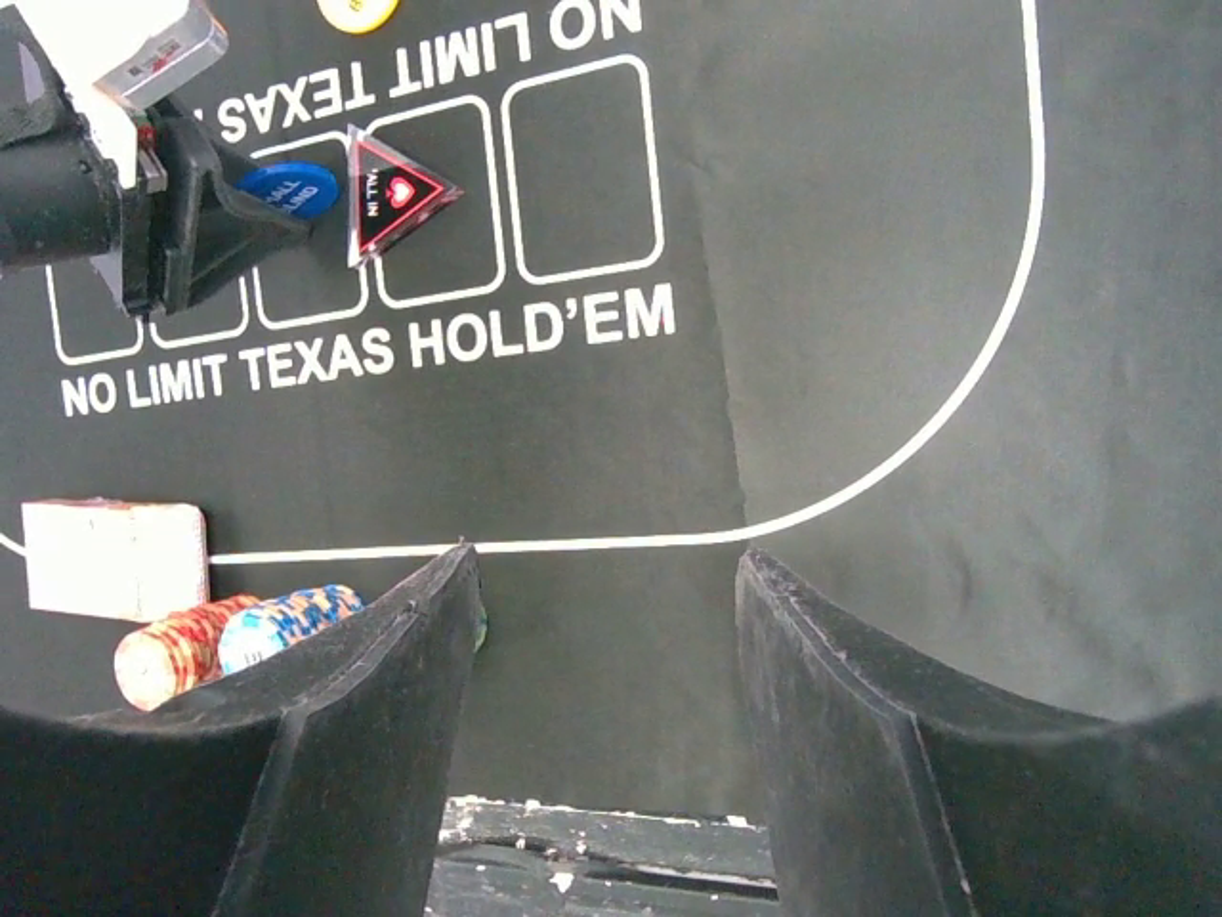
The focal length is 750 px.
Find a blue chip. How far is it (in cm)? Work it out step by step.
Pixel: (298, 190)
Opposite edges: (260, 168), (333, 205)
Span in the image = sqrt((333 - 260)^2 + (205 - 168)^2) = 82 px
Physical span ≈ 4.0 cm
Depth = focal length * physical span / span in the image = 750 * 4.0 / 82 = 36.6 cm
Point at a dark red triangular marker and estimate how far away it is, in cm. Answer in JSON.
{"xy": [396, 191], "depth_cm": 36.9}
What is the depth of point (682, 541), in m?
0.344
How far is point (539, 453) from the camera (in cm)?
36.2
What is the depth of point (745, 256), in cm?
32.4
